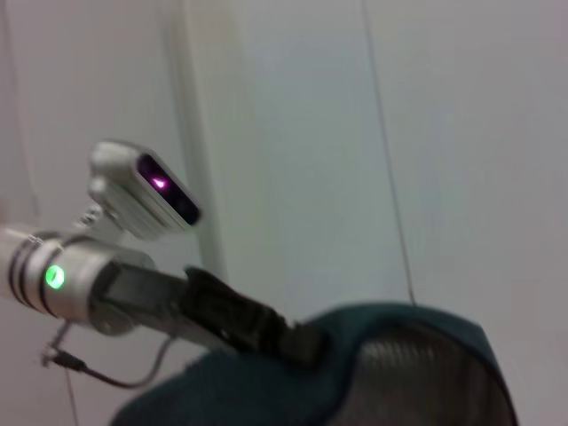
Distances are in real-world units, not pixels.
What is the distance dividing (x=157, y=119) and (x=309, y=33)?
59.6cm

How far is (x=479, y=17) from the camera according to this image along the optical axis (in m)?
0.439

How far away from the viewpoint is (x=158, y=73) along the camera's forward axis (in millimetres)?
1179

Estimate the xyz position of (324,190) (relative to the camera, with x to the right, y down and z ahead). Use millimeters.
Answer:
(47, -34, 735)

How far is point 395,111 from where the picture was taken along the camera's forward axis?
56.1cm

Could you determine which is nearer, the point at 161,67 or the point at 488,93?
the point at 488,93

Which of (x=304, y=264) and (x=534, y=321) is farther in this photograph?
(x=304, y=264)

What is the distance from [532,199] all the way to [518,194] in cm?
1.3

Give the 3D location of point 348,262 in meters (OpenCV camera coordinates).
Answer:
(0.078, 0.063, 0.717)

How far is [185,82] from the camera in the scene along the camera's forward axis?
119.0cm

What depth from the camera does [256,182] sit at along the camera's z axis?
3.093 feet

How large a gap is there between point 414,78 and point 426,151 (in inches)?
2.79

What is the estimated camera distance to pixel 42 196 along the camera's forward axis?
117.4cm

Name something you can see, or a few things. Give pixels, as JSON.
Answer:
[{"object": "bag", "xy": [267, 390]}]

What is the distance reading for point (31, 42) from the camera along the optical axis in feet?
3.743

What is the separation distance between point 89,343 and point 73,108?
55.7 cm

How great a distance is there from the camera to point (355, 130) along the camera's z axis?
2.094ft

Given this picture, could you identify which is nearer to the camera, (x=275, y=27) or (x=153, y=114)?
(x=275, y=27)
